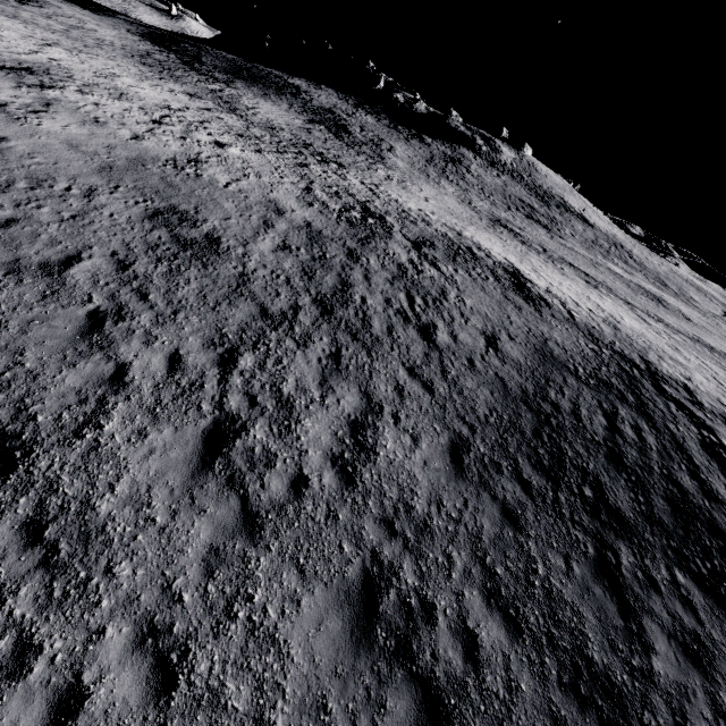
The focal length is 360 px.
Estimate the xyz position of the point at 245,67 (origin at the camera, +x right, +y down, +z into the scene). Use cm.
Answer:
(-1940, -4882, 5997)

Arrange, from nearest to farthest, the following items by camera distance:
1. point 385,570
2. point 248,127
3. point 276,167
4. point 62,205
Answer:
point 385,570, point 62,205, point 276,167, point 248,127

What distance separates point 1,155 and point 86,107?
7.71 m

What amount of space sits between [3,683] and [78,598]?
3.19 ft

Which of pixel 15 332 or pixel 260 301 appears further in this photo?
pixel 260 301

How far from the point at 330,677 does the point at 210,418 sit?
5.04 metres

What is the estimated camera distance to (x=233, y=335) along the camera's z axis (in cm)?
959

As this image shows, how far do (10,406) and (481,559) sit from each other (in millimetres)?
9381

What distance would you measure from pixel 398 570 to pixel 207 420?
4866 millimetres

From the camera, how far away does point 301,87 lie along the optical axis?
202 feet

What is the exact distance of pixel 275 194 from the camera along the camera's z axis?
1748 cm

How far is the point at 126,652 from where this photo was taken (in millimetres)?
4902

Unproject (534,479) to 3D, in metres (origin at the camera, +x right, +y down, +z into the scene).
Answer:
(4.55, 3.08, 9.61)

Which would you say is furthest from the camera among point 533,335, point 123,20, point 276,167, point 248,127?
point 123,20

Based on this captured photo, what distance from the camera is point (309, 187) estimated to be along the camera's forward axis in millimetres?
20625

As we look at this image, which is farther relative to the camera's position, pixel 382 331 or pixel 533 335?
pixel 533 335

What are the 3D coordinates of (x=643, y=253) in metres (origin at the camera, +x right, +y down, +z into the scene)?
(53.22, -20.75, 68.81)

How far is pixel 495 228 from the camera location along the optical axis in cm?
3834

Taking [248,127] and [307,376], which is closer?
[307,376]

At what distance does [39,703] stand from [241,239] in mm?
12260

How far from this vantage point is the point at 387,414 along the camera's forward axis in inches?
376

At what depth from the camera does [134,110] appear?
745 inches

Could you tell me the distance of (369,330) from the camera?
12.0 metres
